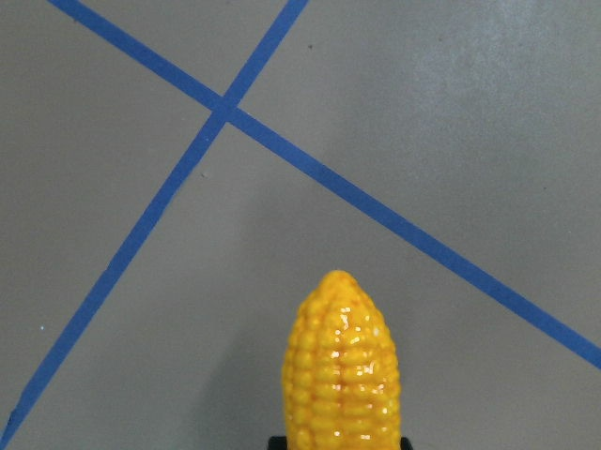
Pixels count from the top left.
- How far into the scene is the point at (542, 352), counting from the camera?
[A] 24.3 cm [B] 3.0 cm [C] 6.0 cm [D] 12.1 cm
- A
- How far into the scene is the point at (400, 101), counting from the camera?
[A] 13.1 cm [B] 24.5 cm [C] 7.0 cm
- B
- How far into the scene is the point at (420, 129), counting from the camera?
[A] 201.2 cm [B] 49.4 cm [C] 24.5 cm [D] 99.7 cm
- C
